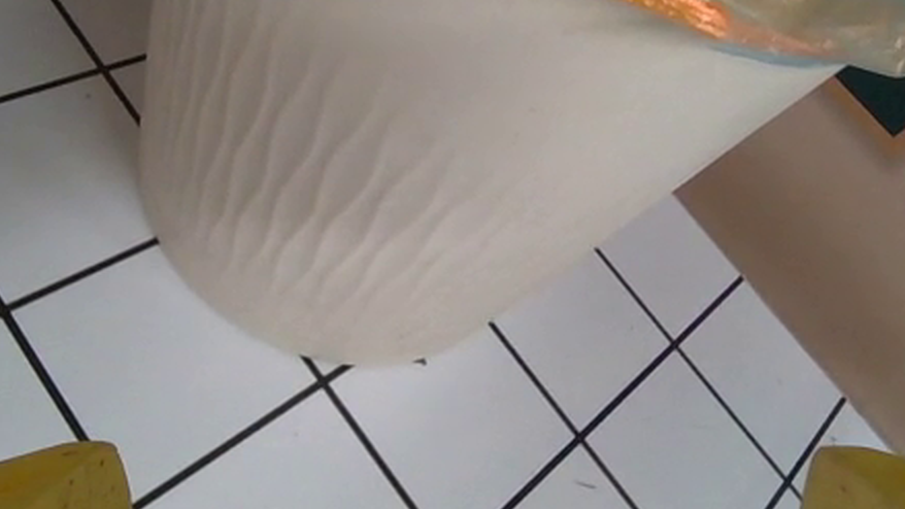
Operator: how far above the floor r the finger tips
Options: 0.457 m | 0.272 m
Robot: 0.272 m
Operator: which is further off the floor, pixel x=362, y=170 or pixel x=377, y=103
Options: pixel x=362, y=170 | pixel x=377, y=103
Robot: pixel x=377, y=103
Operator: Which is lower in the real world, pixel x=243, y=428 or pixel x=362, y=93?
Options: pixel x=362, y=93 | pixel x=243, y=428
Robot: pixel x=243, y=428
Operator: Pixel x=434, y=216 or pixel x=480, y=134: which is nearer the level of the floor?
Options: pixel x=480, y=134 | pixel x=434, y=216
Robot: pixel x=434, y=216
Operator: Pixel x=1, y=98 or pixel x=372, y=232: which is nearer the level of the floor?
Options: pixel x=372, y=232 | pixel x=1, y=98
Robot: pixel x=1, y=98
